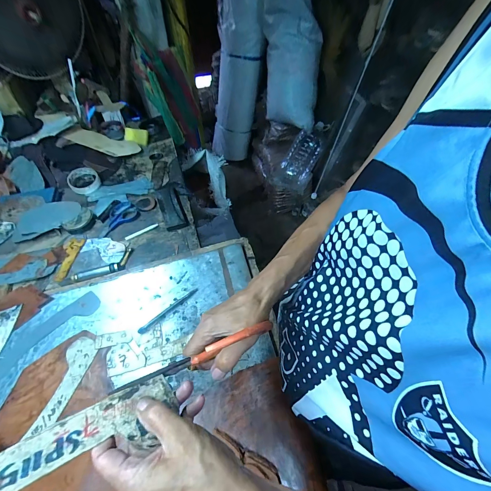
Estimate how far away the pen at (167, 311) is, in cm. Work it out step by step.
Edges: (138, 333), (197, 288)
Actual size parallel to the image plane ≈ 14.4 cm
Size in the image = √((197 - 138)² + (333 - 288)²) = 74 px
Focal length ≈ 270 px
Distance from the camera = focal length · actual size / size in the image = 270 · 14.4 / 74 = 52.5 cm
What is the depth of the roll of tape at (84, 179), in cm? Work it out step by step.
Edges: (66, 181), (100, 181)
Actual size parallel to the image plane ≈ 10.4 cm
Size in the image = 100 - 66 = 34 px
Distance from the camera = focal length · actual size / size in the image = 270 · 10.4 / 34 = 82.6 cm
